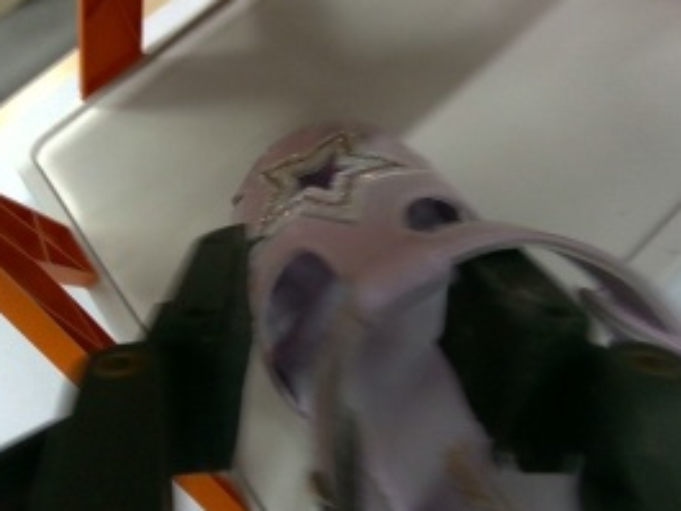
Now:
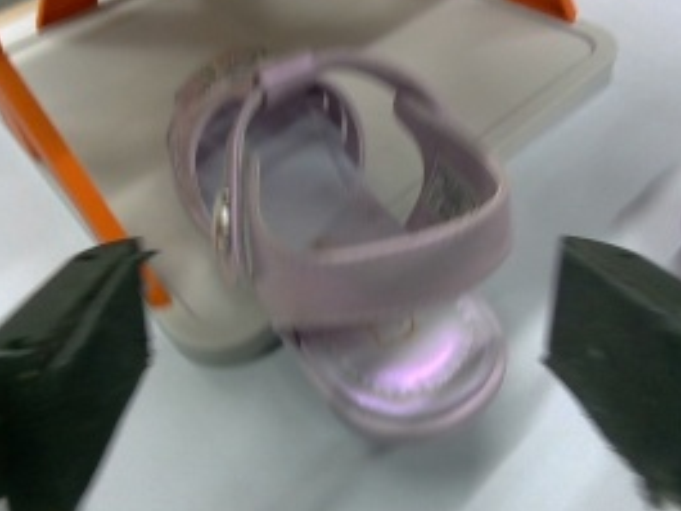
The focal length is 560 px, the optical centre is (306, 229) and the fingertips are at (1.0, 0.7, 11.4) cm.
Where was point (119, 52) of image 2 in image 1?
[174, 115]
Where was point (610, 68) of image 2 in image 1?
out of view
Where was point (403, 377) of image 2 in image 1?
out of view
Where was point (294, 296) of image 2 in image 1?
out of view
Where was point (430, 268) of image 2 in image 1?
out of view
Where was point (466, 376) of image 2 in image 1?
out of view
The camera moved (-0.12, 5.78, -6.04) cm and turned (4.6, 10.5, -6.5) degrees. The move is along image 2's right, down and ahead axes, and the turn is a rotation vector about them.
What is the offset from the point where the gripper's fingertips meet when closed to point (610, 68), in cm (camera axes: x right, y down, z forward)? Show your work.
In image 1: out of view, so can't triangulate
Depth by eye ≈ 25.6 cm
Right of the camera = (x - centre x) × depth / focal length = (610 - 306) × 25.6 / 560 = 13.9 cm
Down from the camera = (y - centre y) × depth / focal length = (68 - 229) × 25.6 / 560 = -7.4 cm
From the fingertips = (right, down, depth) - fingertips = (13.9, -7.4, 25.6) - (1.0, 0.7, 11.4) = (12.9, -8.1, 14.2) cm
If I closed now, would that point be between the fingertips? no
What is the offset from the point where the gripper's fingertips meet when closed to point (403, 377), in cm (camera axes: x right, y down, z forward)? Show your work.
In image 1: out of view, so can't triangulate
Depth by eye ≈ 14.7 cm
Right of the camera = (x - centre x) × depth / focal length = (403 - 306) × 14.7 / 560 = 2.5 cm
Down from the camera = (y - centre y) × depth / focal length = (377 - 229) × 14.7 / 560 = 3.9 cm
From the fingertips = (right, down, depth) - fingertips = (2.5, 3.9, 14.7) - (1.0, 0.7, 11.4) = (1.5, 3.2, 3.3) cm
If I closed now, would that point be between the fingertips? no
